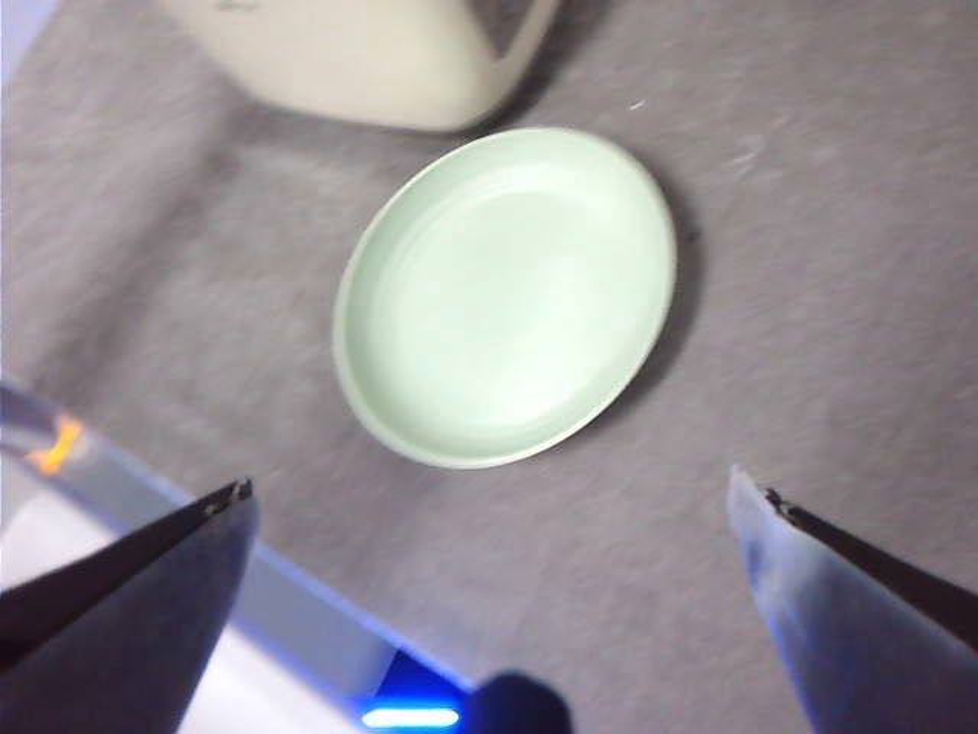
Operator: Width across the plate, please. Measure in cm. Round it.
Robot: 21
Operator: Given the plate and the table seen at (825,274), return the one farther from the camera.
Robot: plate
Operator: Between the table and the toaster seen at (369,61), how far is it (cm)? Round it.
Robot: 27
